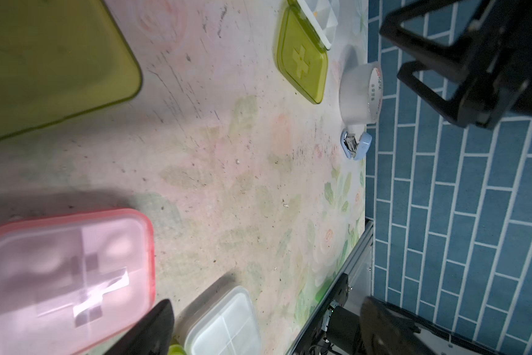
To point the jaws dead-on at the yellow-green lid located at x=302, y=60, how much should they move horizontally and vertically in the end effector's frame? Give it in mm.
To line the gripper up with the yellow-green lid located at x=302, y=60 in its own frame, it should move 45 millimeters right and 101 millimeters up.

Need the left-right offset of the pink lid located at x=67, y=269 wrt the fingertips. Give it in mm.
The side offset from the fingertips to the pink lid located at x=67, y=269 works out to 101 millimeters left.

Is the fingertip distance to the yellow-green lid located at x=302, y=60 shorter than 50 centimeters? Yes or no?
Yes.

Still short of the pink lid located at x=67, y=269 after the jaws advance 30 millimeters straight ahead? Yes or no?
No.

